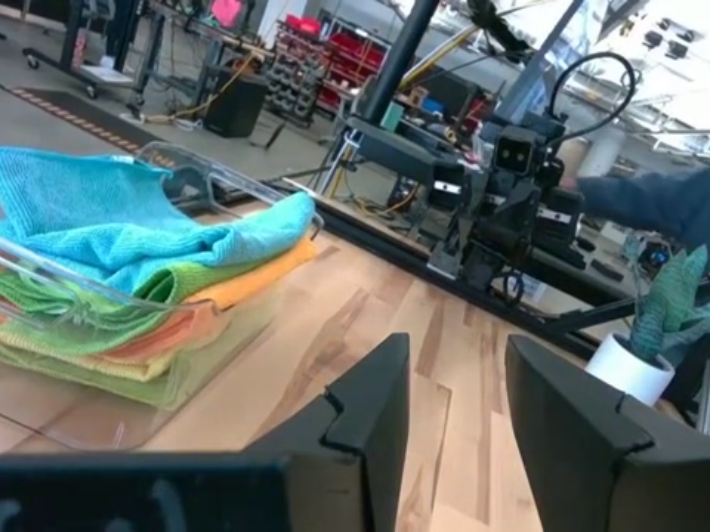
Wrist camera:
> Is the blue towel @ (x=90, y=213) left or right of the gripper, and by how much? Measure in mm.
232 mm to the left, more or less.
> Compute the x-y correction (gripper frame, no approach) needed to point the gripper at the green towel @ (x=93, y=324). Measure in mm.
Move 191 mm to the left and 64 mm down.
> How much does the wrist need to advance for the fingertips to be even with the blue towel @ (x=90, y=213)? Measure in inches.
Around 8.7 in forward.
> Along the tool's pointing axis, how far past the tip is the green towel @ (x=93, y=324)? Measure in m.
About 0.143 m.
